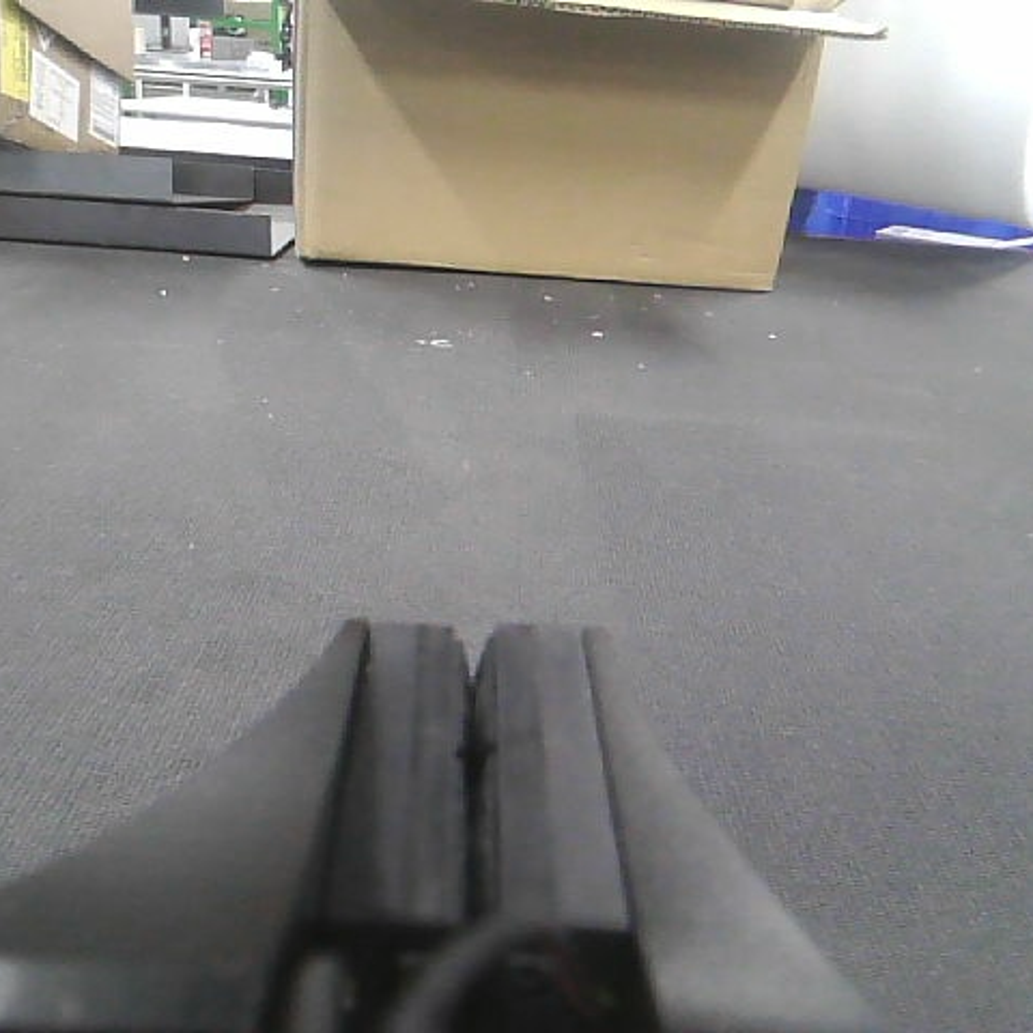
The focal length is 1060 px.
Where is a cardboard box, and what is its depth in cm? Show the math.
Position in the image: (577, 138)
Endpoints: (298, 145), (801, 145)
Span in pixels = 801 - 298 = 503 px
Actual span: about 44.0 cm
Distance = focal length * actual span / span in pixels = 1060 * 44.0 / 503 = 92.7 cm
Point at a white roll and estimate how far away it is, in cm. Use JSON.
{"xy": [980, 112], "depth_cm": 102.6}
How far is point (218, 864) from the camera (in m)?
0.07
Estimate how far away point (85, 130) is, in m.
1.05
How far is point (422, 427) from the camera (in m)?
0.60
